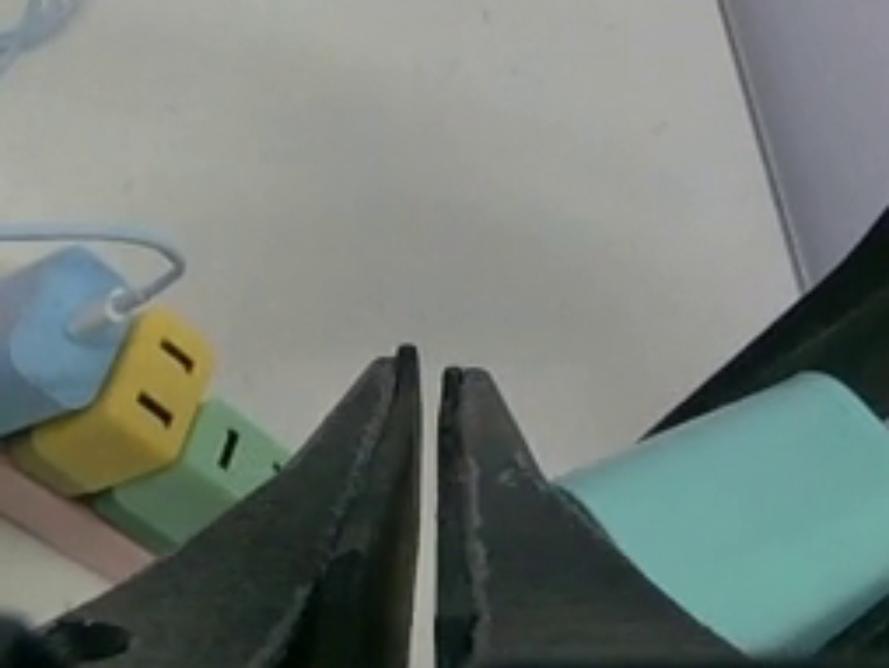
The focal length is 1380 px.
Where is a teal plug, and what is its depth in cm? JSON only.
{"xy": [782, 508], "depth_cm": 14.8}
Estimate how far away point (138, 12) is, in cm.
50.2
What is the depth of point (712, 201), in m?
0.802
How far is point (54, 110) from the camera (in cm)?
45.7
